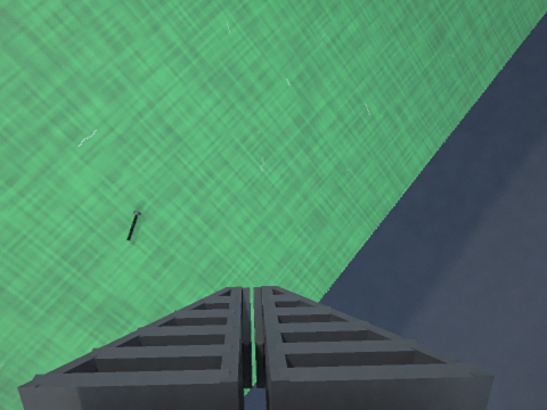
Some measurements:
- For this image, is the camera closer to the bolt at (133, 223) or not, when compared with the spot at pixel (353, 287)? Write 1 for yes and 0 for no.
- 1
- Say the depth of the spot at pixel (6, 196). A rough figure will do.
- 10 inches
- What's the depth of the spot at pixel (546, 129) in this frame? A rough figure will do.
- 33 inches
